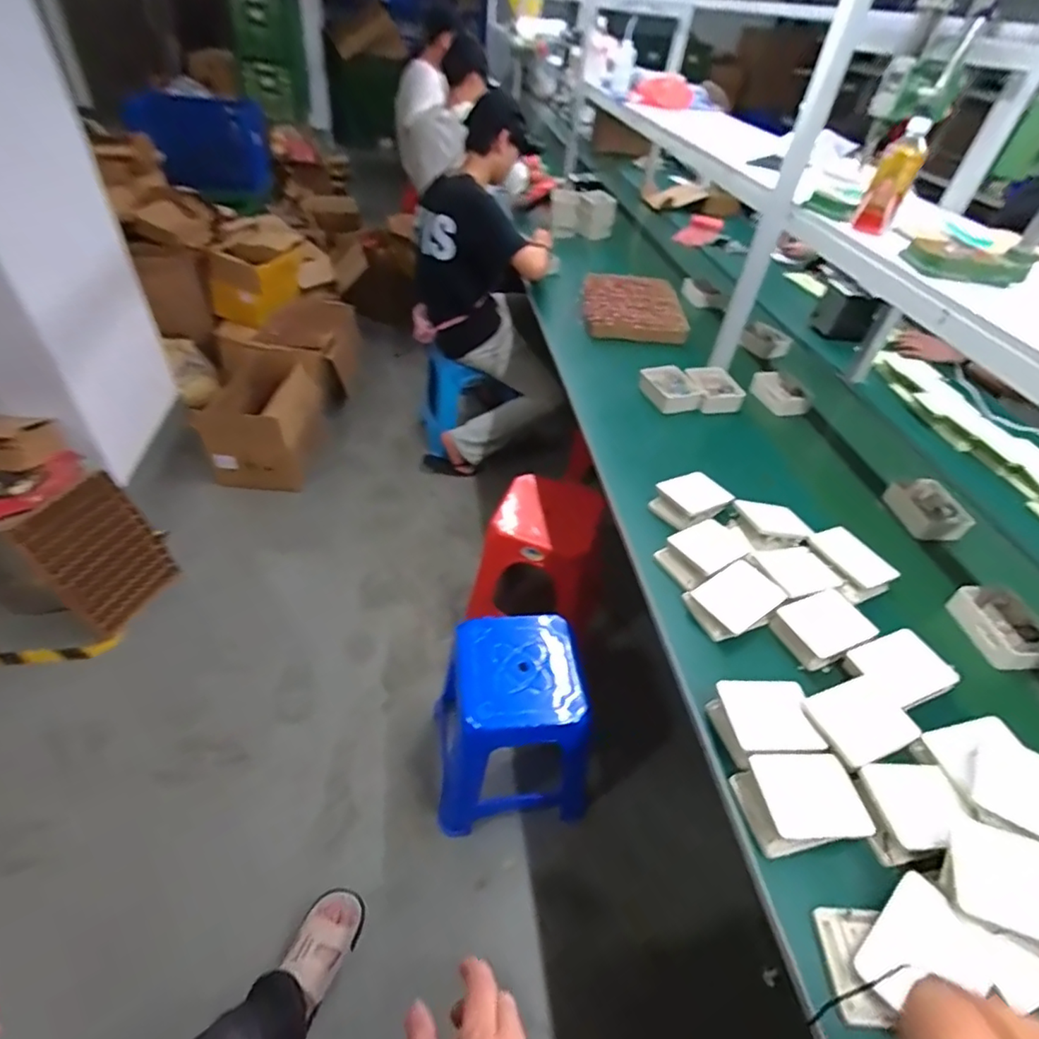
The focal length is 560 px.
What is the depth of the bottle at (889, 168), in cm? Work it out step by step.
Edge pixels: (925, 116), (864, 233)
Actual span ≈ 24.6 cm
Apparent span = √((925 − 864)² + (233 − 116)²) = 132 px
Depth = focal length × actual span / apparent span = 560 × 24.6 / 132 = 104.4 cm
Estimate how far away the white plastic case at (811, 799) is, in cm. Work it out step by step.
Edge pixels: (742, 812), (855, 787)
Actual span ≈ 15.0 cm
Apparent span = √((855 − 742)² + (812 − 787)²) = 116 px
Depth = focal length × actual span / apparent span = 560 × 15.0 / 116 = 72.4 cm
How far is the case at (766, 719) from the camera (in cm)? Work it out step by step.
Edge pixels: (716, 684), (827, 749)
Actual span ≈ 18.5 cm
Apparent span = √((827 − 716)² + (749 − 684)²) = 129 px
Depth = focal length × actual span / apparent span = 560 × 18.5 / 129 = 80.3 cm
